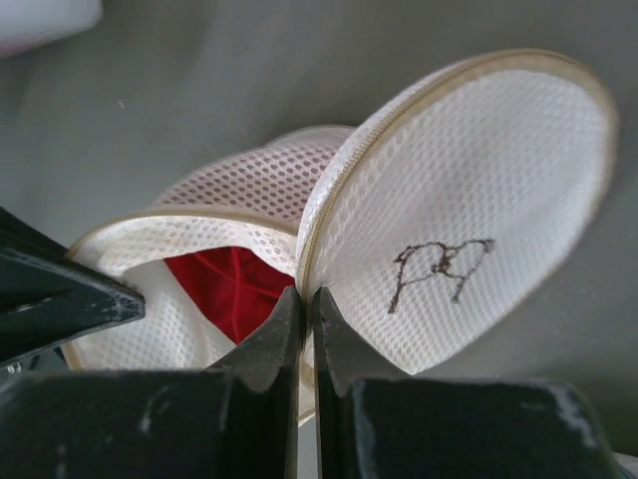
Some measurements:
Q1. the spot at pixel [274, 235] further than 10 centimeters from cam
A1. yes

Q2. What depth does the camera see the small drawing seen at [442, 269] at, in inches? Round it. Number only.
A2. 7

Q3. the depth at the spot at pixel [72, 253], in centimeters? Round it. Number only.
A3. 18

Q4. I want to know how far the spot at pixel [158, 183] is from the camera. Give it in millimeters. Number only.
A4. 303

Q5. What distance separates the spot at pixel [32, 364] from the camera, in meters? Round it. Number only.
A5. 0.41

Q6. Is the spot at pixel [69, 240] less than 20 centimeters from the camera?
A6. no

